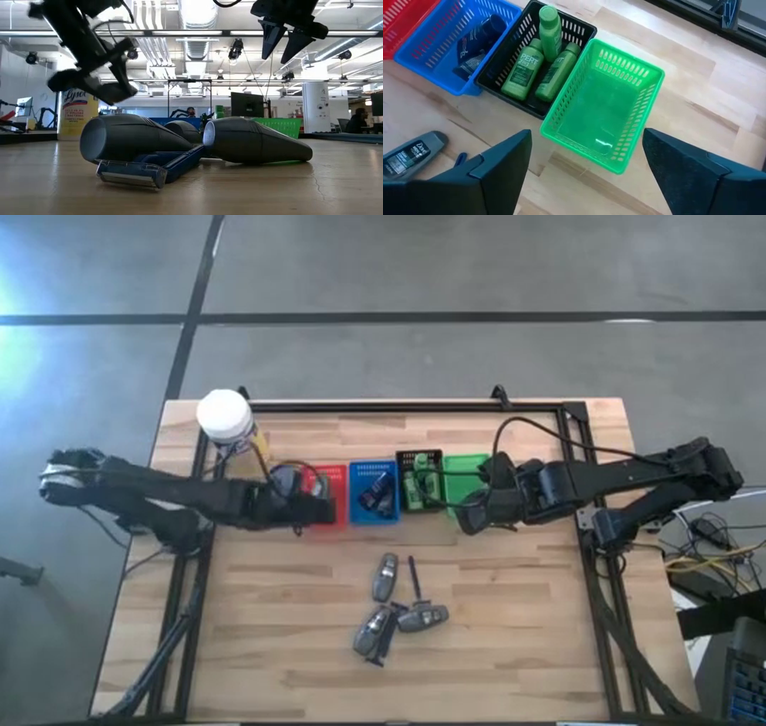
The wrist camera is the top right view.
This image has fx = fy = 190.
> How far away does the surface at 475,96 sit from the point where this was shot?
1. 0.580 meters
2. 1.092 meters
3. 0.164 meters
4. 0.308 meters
4.
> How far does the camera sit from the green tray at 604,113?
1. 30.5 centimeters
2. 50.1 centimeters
1.
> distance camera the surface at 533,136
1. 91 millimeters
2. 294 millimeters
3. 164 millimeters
2.
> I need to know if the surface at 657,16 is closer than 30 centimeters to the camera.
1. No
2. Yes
1.
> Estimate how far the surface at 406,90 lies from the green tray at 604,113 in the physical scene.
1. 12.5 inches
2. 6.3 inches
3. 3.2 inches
1.
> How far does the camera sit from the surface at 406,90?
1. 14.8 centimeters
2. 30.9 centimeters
2.
